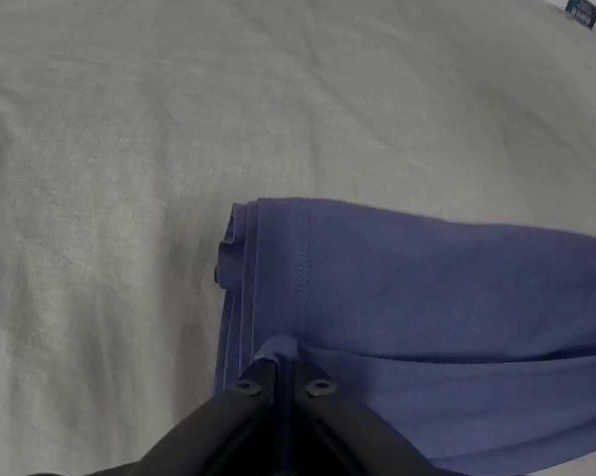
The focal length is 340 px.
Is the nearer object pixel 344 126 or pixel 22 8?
pixel 344 126

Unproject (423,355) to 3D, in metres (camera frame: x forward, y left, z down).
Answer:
(0.143, -0.057, 0.054)

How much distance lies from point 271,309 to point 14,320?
116mm

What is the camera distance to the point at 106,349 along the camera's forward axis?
119 mm

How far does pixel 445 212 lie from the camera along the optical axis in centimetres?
18.8

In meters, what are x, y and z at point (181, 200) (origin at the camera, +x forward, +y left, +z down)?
(0.159, 0.057, -0.018)

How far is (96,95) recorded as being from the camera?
188mm

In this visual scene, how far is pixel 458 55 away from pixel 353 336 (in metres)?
0.321

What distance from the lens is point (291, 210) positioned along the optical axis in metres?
0.155

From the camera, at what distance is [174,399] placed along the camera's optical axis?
0.382 feet

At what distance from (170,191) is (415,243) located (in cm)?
12.3

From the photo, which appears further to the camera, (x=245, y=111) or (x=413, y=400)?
(x=245, y=111)

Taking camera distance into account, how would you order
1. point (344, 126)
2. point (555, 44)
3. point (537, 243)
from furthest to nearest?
point (555, 44) > point (344, 126) > point (537, 243)

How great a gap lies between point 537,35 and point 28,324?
0.778 metres

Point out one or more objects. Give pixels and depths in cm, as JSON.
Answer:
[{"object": "shirt", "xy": [454, 315], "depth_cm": 14.9}]

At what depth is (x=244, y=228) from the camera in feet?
0.491

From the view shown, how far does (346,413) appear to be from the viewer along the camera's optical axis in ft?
0.256

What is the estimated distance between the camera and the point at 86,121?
17.5 centimetres
